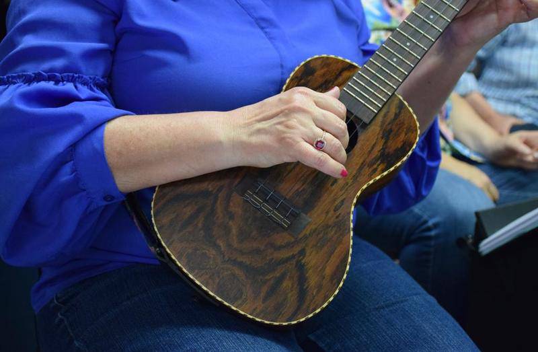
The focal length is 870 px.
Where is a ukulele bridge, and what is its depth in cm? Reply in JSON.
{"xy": [272, 204], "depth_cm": 88.7}
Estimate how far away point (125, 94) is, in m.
0.914
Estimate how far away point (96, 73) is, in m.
0.885
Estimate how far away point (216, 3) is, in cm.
92.8
